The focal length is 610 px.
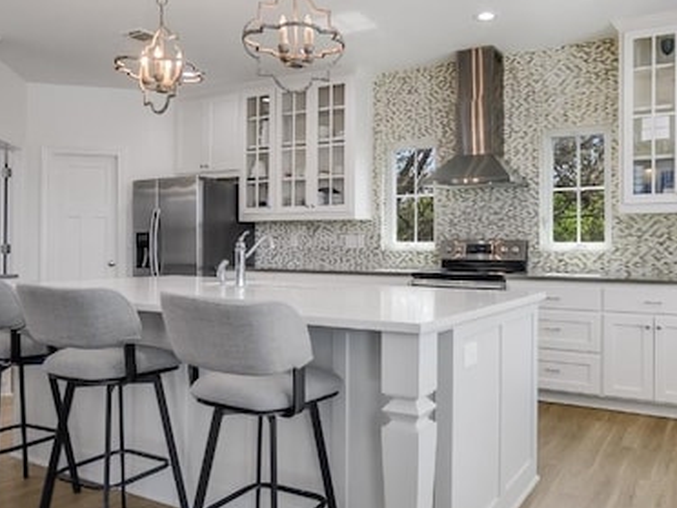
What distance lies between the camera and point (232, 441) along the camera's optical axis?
2457 millimetres

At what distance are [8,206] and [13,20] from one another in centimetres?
206

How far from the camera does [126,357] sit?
88.4 inches

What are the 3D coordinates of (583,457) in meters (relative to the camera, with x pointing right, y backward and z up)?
(1.28, -3.14, -1.06)

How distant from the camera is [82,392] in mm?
2954

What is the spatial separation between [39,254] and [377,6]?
13.0 feet

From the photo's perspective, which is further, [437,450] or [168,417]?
[168,417]

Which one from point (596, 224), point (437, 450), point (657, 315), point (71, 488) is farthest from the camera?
point (596, 224)

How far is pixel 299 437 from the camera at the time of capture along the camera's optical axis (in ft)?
7.47

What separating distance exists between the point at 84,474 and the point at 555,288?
302cm

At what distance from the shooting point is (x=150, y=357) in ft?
7.72

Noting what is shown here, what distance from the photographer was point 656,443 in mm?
3359

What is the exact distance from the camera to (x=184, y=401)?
2.60 m

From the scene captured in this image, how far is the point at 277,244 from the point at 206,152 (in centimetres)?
116

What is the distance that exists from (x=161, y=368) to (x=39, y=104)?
4546 mm

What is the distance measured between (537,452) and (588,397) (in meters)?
1.18

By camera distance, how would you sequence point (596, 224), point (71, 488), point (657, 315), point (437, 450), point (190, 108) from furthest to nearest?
point (190, 108), point (596, 224), point (657, 315), point (71, 488), point (437, 450)

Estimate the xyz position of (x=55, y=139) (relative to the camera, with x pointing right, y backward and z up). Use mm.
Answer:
(-2638, -5978, 1086)

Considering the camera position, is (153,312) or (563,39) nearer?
(153,312)

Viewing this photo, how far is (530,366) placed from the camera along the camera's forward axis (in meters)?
2.68

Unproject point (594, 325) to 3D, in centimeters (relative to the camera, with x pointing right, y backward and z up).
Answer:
(172, -400, -48)

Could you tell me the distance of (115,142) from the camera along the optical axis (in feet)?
20.3
